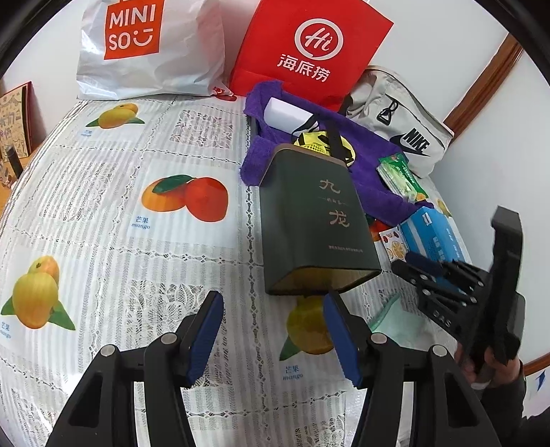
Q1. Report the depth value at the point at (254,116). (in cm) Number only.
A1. 24.7

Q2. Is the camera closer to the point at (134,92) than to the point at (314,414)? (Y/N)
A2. N

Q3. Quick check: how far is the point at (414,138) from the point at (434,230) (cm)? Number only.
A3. 28.3

